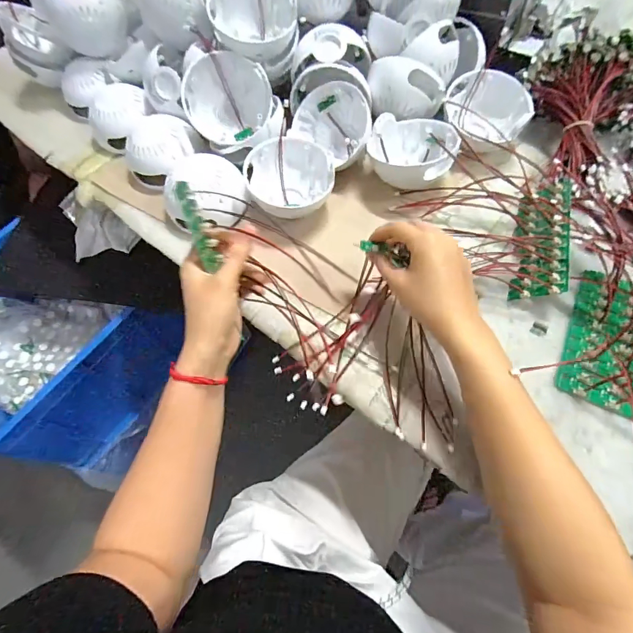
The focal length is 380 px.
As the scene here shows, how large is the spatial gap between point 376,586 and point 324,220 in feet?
1.589

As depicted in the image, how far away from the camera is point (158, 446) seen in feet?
1.124

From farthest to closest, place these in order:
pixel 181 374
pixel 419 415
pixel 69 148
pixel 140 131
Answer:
1. pixel 69 148
2. pixel 140 131
3. pixel 419 415
4. pixel 181 374

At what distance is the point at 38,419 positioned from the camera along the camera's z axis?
68.2cm

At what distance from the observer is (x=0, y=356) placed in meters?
0.822

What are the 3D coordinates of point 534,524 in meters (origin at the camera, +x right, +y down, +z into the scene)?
(0.175, 0.167, 0.307)

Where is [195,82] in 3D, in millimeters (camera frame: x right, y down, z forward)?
(-158, -306, 501)

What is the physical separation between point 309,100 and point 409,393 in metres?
0.419

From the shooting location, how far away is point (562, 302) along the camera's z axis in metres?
0.454

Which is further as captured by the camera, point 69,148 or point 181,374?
point 69,148

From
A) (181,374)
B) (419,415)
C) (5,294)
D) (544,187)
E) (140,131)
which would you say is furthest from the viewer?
(5,294)

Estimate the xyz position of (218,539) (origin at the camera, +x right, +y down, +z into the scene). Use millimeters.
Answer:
(-137, 311, 535)

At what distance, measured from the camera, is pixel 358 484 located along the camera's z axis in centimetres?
59.8

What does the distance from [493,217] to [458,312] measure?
240mm

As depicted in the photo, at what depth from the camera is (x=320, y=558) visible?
19.38 inches

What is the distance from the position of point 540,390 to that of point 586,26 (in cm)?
45.8

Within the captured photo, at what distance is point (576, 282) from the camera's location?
0.459 metres

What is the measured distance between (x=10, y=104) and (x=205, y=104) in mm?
396

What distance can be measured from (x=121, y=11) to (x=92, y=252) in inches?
15.94

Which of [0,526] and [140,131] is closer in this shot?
[140,131]

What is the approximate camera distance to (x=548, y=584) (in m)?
0.291

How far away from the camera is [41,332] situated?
2.767 ft
